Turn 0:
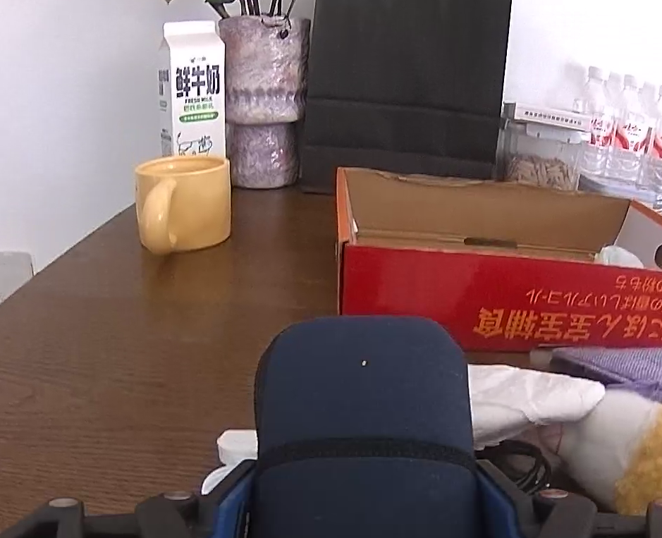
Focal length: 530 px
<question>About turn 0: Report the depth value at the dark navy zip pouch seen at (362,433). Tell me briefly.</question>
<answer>I'd say 4.7 in.</answer>
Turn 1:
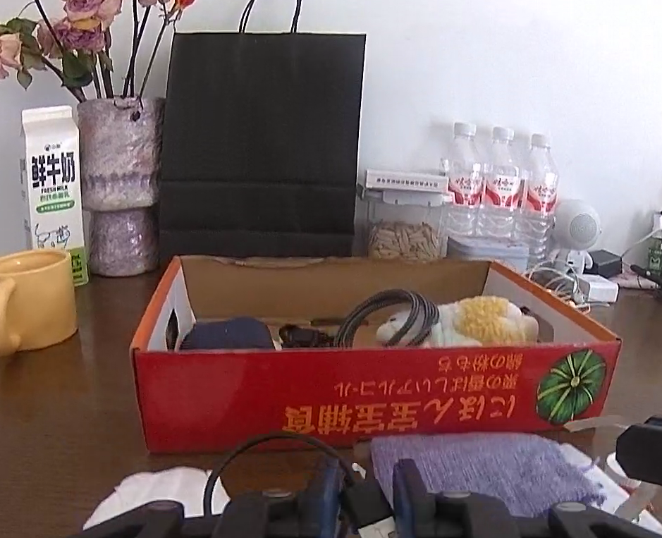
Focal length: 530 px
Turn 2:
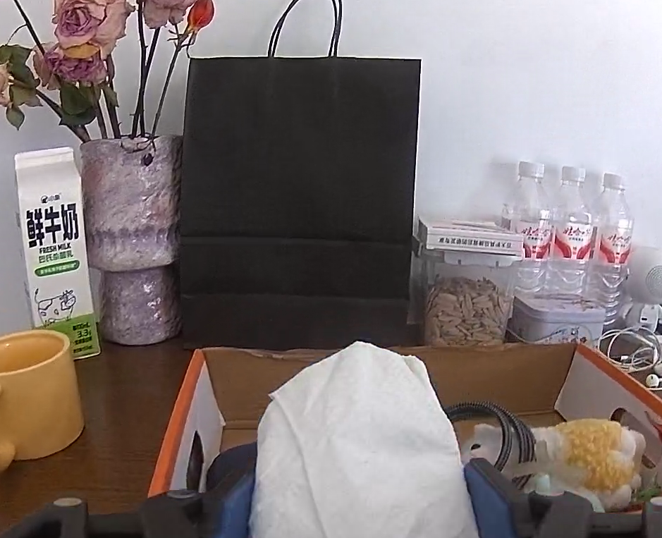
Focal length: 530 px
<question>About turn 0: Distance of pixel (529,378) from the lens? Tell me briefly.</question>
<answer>Its depth is about 8.5 in.</answer>
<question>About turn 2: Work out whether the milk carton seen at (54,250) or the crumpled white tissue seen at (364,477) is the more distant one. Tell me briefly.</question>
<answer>Looks like the milk carton.</answer>
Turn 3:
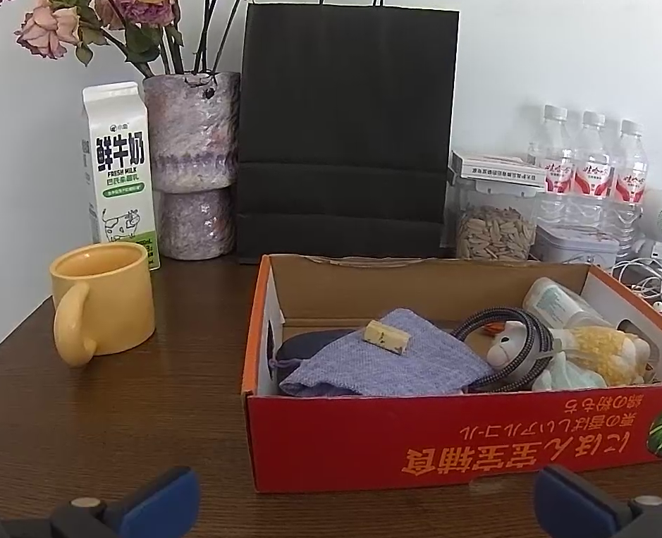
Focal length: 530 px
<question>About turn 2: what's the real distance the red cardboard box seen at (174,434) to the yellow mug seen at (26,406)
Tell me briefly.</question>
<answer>It's about 6.3 in.</answer>
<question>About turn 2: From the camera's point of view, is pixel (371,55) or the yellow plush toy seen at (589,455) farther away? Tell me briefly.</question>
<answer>That's pixel (371,55).</answer>
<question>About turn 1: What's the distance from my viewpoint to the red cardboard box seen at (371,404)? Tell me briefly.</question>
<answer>Its depth is about 12.2 in.</answer>
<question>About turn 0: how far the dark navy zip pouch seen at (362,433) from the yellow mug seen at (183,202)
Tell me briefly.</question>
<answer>Best guess: 15.5 in.</answer>
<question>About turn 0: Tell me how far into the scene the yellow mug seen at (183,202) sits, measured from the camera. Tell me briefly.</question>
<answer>18.6 in from the camera.</answer>
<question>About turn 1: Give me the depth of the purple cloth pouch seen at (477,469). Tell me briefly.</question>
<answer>Roughly 9.3 in from the viewpoint.</answer>
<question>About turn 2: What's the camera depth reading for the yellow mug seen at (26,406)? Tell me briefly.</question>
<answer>13.3 in, roughly.</answer>
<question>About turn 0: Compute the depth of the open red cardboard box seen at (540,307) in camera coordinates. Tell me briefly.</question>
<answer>That's 12.6 in.</answer>
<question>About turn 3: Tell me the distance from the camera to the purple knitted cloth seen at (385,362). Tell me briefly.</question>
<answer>Somewhere near 13.7 in.</answer>
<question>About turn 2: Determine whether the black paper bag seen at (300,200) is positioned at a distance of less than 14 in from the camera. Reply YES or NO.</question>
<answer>NO</answer>
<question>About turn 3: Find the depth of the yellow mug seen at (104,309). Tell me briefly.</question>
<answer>Approximately 16.6 in.</answer>
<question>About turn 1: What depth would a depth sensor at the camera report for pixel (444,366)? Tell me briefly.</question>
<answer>Maybe 12.2 in.</answer>
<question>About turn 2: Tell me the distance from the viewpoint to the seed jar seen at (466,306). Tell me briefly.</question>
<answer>Around 22.6 in.</answer>
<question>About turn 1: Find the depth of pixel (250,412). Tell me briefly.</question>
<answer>Estimated at 11.8 in.</answer>
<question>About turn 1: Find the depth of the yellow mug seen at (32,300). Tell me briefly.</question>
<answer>That's 16.9 in.</answer>
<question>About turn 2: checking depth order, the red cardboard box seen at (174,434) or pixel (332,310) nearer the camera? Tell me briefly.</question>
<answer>Pretty sure it's the red cardboard box seen at (174,434).</answer>
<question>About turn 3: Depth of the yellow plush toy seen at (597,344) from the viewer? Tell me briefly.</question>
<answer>Around 13.2 in.</answer>
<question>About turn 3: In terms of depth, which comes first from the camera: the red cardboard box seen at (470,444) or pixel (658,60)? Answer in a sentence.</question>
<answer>It looks like the red cardboard box seen at (470,444) is nearer.</answer>
